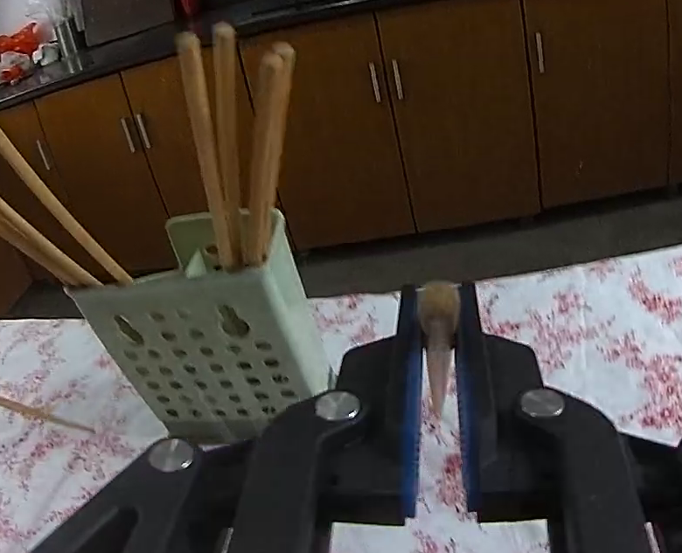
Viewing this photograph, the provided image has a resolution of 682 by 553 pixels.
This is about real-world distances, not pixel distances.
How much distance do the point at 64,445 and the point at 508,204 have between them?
1381mm

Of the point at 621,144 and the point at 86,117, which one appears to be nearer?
the point at 621,144

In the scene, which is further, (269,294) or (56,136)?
(56,136)

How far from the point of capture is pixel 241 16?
1409mm

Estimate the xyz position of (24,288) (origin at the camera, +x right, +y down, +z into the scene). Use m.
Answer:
(-1.253, 0.109, 1.865)

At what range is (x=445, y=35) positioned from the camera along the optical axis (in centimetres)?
123.3

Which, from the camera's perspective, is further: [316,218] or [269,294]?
[316,218]

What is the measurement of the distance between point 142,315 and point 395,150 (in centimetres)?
123.5

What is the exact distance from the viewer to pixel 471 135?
139.0 centimetres

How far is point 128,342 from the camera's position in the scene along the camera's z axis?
12.12 inches

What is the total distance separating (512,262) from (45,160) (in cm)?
151.1

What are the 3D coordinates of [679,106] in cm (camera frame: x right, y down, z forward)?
(95.7, -45.8, 124.8)

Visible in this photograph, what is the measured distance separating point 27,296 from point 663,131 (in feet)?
7.60

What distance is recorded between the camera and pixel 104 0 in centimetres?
172.9

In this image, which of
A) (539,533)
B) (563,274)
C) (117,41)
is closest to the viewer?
(539,533)

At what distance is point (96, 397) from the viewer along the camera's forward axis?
16.55 inches

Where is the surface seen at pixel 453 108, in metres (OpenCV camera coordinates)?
(0.294, -0.442, 1.348)

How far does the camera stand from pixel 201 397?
0.33m

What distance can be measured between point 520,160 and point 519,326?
1.16 meters

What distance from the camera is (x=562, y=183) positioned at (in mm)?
1447

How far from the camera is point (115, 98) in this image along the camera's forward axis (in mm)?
1425

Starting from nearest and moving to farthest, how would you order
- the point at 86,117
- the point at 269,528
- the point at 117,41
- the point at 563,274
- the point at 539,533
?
1. the point at 269,528
2. the point at 539,533
3. the point at 563,274
4. the point at 86,117
5. the point at 117,41

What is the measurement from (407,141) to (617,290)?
1105mm
